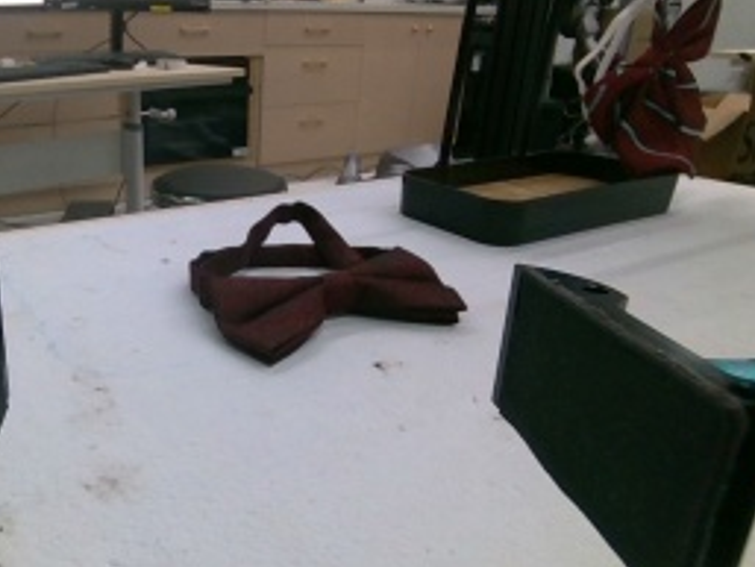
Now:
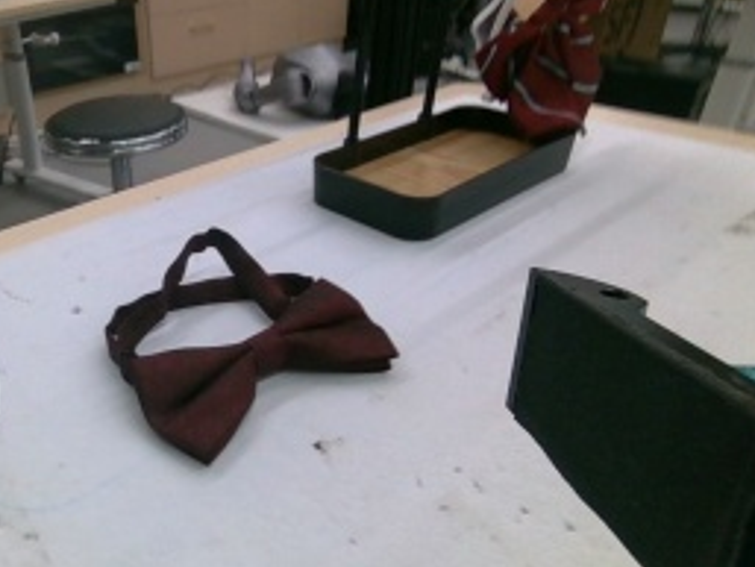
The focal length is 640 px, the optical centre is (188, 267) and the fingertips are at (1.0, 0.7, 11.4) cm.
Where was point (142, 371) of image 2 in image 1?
[218, 288]
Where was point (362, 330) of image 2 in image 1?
[433, 287]
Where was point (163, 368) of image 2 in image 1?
[237, 287]
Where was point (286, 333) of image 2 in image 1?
[357, 275]
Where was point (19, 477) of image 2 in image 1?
[96, 353]
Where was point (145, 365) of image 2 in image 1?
[221, 284]
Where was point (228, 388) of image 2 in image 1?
[297, 307]
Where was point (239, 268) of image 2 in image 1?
[319, 236]
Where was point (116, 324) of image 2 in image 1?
[199, 261]
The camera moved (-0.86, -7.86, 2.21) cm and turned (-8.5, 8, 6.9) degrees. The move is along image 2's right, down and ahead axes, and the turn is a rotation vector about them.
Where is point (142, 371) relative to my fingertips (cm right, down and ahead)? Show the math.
Match in image 1: (218, 288)
Lens distortion: small
Corrected for the turn = (218, 288) rotated by (8.5, -8, -6.9) degrees = (125, 194)
Shift in y = 194 - 371 = -177 px
Pixels from centre = 194 - 267 = -73 px
Depth = (focal length × move down - pixels from centre × move ahead) / shift = (640 × (-7.86) - (-73) × 2.21) / (-177) = (-5030.4 - (-161.33)) / (-177) = -4869.07 / (-177) = 27.5 cm
Right of the camera = (x - centre x) × depth / focal length = (142 - 188) × 27.5 / 640 = -2.0 cm
Down from the camera = (y - centre y) × depth / focal length = (371 - 267) × 27.5 / 640 = 4.5 cm
From the fingertips = (right, down, depth) - fingertips = (-2.0, 4.5, 27.5) - (1.0, 0.7, 11.4) = (-3.0, 3.8, 16.1) cm
Between the fingers? no
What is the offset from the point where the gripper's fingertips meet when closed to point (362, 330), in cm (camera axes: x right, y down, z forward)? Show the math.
Match in image 1: (433, 287)
Lens distortion: small
Corrected for the turn = (433, 287) rotated by (8.5, -8, -6.9) degrees = (332, 169)
Shift in y = 169 - 330 = -161 px
Pixels from centre = 169 - 267 = -98 px
Depth = (focal length × move down - pixels from centre × move ahead) / shift = (640 × (-7.86) - (-98) × 2.21) / (-161) = (-5030.4 - (-216.58)) / (-161) = -4813.82 / (-161) = 29.9 cm
Right of the camera = (x - centre x) × depth / focal length = (362 - 188) × 29.9 / 640 = 8.1 cm
Down from the camera = (y - centre y) × depth / focal length = (330 - 267) × 29.9 / 640 = 2.9 cm
From the fingertips = (right, down, depth) - fingertips = (8.1, 2.9, 29.9) - (1.0, 0.7, 11.4) = (7.1, 2.2, 18.5) cm
Between the fingers? no
